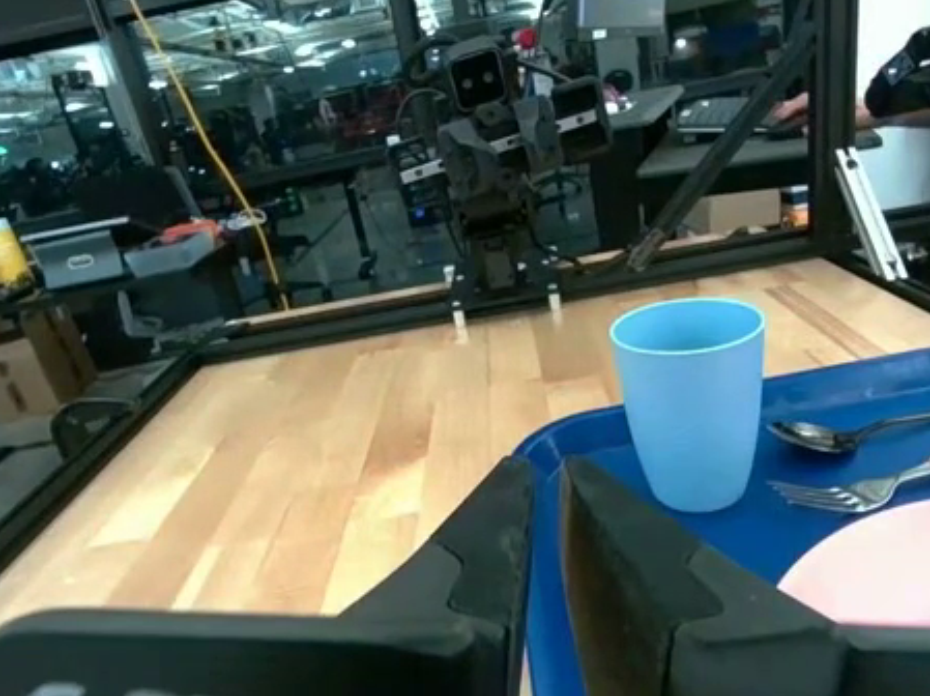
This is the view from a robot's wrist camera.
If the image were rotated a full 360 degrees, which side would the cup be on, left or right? right
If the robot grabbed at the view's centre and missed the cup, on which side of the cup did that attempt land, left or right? left
